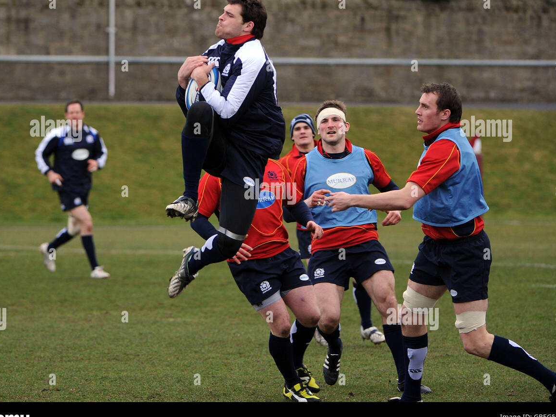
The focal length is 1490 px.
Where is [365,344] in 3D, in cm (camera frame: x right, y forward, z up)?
(88, 1507, -137)

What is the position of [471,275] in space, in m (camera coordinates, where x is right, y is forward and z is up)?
(1.28, 9.88, -0.45)

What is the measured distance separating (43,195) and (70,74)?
1597 cm

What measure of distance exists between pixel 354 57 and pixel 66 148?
129 feet

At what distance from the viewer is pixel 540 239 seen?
3306cm

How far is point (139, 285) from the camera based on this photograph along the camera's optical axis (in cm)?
2203

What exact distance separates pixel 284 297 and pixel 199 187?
111 cm

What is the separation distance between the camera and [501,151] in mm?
51423

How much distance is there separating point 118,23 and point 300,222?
49.3 meters

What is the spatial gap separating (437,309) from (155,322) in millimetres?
3513

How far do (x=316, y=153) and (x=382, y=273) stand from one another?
5.16 ft

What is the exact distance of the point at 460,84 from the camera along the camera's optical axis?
2499 inches

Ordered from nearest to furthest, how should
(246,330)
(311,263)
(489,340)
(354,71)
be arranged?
(489,340) < (311,263) < (246,330) < (354,71)

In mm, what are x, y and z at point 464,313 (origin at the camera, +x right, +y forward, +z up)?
(1239, 9949, -699)

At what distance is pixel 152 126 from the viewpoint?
5140cm

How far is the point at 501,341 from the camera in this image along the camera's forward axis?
10005 mm

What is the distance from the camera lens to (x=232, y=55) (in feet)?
34.2

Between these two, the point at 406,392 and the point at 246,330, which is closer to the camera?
the point at 406,392

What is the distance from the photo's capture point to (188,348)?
14.4m

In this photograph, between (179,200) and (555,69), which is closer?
(179,200)

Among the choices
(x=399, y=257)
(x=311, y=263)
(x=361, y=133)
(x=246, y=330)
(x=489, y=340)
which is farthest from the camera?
(x=361, y=133)

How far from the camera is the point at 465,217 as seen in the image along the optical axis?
392 inches

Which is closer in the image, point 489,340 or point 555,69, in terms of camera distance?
point 489,340
